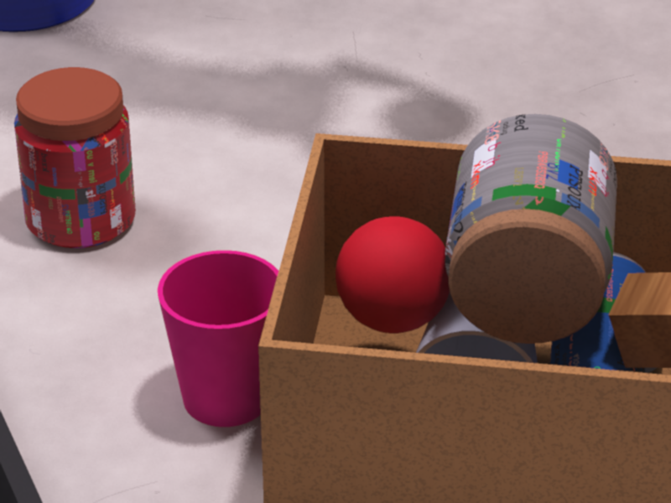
Q1. Can you estimate how long the jar at [532, 229] is? [millimetres] Return JSON.
A1. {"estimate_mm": 128}

Q2. Teleop here, how wide is the jar at [532, 229] so I can set the jaws? [millimetres] Return JSON.
A2. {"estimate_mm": 88}

Q3. Let me know the depth of the jar at [532, 229]. [millimetres] Return JSON.
A3. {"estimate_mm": 1074}

Q4. Estimate the real-world distance between the ball at [392, 275] and the jar at [532, 229]. [millimetres] Return JSON.
A4. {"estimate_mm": 104}

